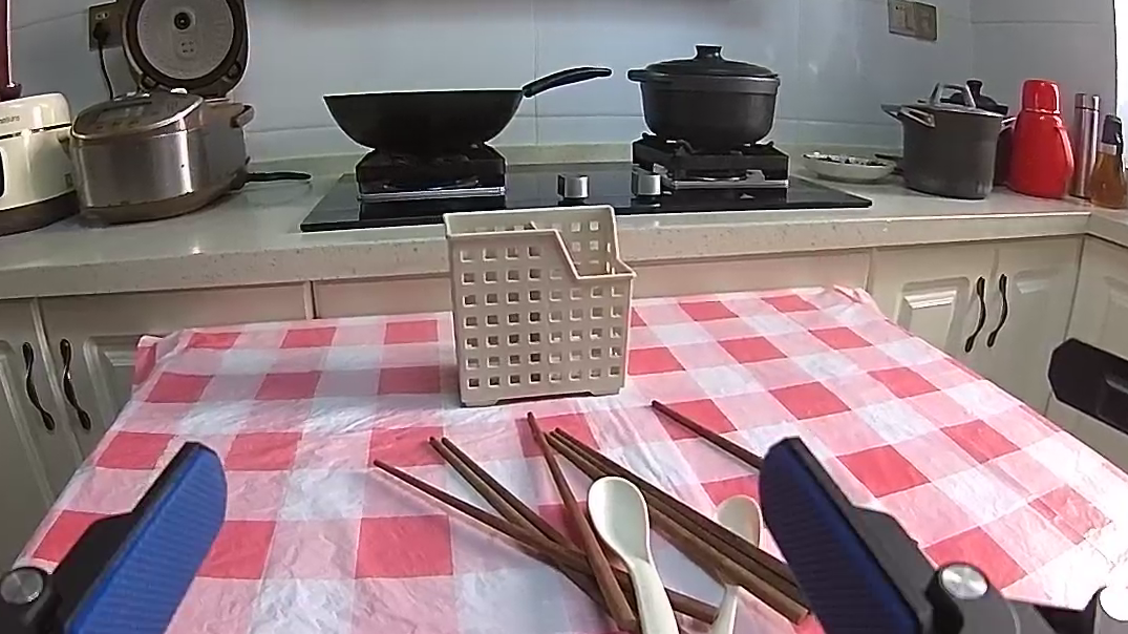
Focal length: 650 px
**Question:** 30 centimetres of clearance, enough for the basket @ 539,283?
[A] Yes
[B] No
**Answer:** A

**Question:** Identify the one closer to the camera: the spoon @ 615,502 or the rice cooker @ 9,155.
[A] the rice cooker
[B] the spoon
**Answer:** B

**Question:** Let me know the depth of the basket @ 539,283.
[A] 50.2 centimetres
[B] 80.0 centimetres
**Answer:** A

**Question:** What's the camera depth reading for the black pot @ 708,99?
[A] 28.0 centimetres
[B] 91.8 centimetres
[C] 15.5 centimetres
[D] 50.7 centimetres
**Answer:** B

